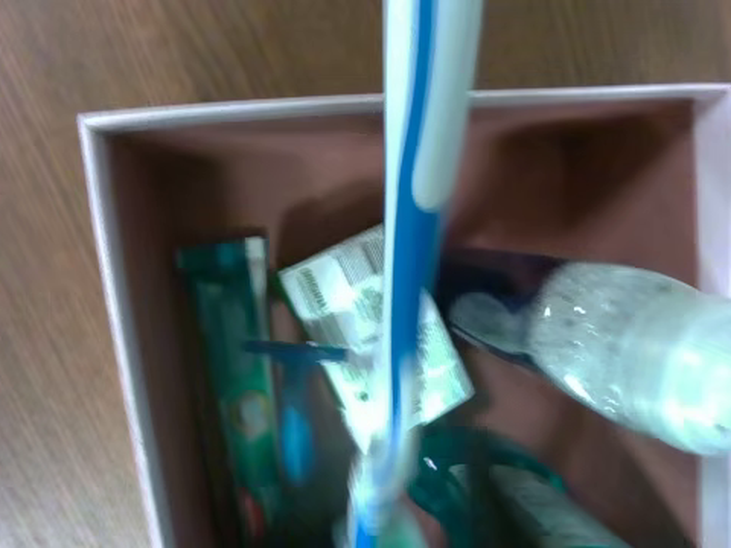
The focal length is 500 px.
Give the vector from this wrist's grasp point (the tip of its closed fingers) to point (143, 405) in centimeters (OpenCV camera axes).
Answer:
(-5.9, -0.2, 3.0)

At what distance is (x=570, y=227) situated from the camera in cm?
23.4

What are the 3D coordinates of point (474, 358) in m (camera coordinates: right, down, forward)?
(0.054, 0.042, 0.243)

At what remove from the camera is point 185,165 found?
202mm

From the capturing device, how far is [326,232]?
21.9 cm

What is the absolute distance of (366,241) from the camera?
0.651 feet

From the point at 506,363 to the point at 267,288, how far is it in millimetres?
125

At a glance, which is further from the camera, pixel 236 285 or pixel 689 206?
pixel 236 285

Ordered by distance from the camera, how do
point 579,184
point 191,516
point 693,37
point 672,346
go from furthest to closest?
point 693,37 > point 579,184 > point 191,516 > point 672,346

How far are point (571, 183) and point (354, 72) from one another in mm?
114

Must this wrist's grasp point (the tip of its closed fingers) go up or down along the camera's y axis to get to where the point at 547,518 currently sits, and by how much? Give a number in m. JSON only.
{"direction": "down", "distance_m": 0.048}

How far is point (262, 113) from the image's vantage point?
0.125m

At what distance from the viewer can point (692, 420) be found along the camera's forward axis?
116 mm

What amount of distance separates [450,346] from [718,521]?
12.1cm

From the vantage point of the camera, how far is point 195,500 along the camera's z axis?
0.566 ft

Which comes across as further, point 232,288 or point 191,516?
point 232,288

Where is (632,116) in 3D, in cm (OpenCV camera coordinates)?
(10.2, -6.0, 18.3)

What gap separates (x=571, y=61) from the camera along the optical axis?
24.5cm

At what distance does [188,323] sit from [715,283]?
0.200 metres

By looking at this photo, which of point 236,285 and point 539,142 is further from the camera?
point 539,142

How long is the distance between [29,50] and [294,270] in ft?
0.421

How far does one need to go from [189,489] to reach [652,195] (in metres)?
0.198

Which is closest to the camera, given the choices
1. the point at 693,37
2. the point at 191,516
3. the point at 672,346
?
the point at 672,346

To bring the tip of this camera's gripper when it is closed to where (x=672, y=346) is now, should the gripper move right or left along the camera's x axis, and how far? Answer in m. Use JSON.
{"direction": "right", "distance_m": 0.073}

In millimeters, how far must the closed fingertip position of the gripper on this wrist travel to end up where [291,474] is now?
134

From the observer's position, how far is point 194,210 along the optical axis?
0.205m

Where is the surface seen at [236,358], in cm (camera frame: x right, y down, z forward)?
(-5.3, 3.5, 20.5)
